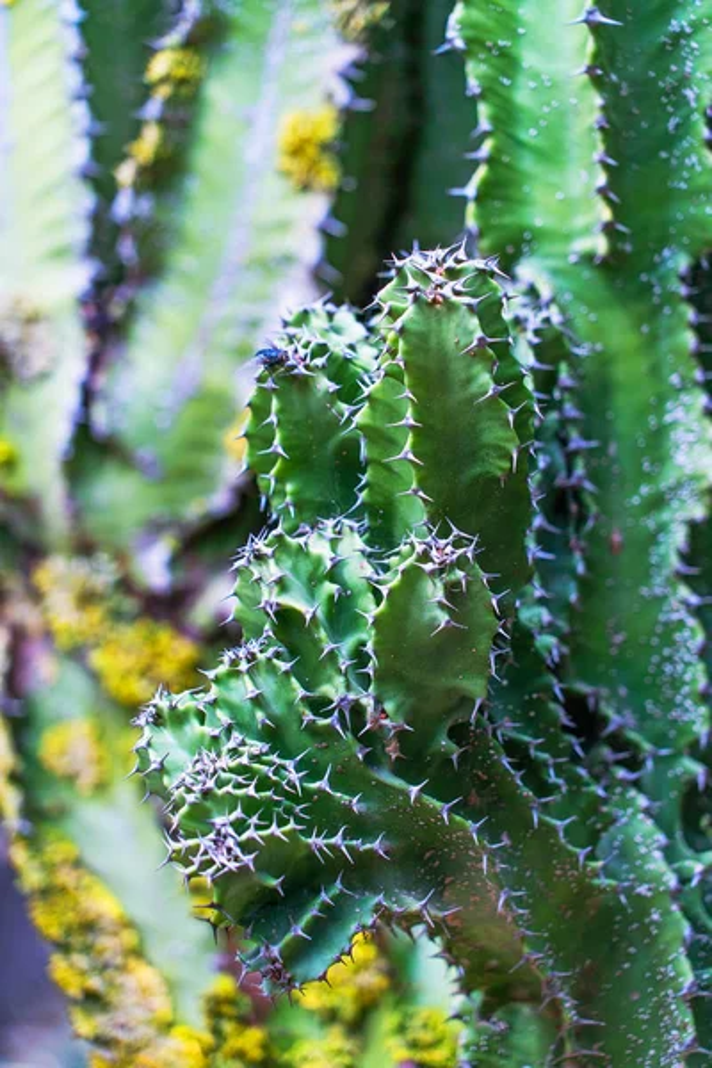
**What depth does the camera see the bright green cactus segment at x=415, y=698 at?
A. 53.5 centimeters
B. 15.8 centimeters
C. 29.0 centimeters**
A.

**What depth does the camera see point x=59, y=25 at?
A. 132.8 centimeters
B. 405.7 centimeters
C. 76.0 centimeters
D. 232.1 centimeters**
C.

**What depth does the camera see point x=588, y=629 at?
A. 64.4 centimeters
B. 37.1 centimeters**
A.

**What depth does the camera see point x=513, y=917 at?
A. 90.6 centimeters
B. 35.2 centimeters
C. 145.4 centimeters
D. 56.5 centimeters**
D.

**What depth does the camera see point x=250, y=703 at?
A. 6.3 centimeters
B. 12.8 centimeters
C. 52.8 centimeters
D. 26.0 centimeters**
C.

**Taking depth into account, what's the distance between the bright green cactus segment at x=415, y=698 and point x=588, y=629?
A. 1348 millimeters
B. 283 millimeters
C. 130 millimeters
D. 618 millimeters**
C.

